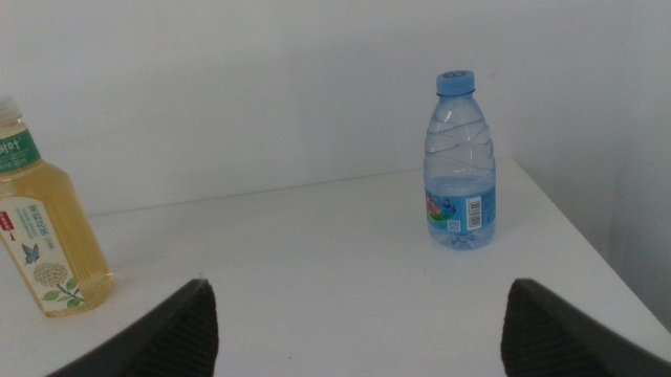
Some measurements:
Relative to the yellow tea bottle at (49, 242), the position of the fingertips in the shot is lower.
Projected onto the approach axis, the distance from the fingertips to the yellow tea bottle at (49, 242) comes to 28.2 cm.
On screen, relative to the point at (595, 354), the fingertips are higher.
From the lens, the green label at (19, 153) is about 40.1 cm away.
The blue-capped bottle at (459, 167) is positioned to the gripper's right.
